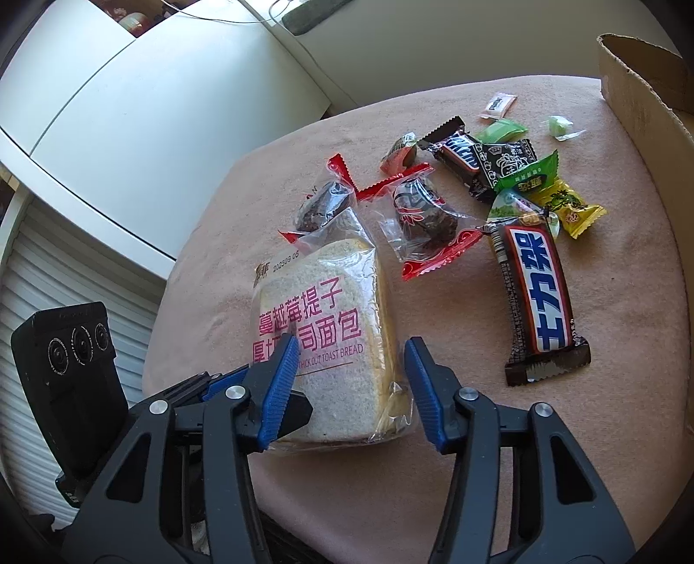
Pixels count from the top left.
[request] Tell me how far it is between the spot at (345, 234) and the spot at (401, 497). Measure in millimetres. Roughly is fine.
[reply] 136 millimeters.
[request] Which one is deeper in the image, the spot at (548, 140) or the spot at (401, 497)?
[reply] The spot at (548, 140).
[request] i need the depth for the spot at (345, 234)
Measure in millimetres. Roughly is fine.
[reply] 131 millimeters.
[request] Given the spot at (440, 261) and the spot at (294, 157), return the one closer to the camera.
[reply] The spot at (440, 261).
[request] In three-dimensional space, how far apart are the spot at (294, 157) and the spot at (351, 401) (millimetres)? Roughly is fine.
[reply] 303 millimeters.
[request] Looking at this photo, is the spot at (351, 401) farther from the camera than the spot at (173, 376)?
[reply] No.
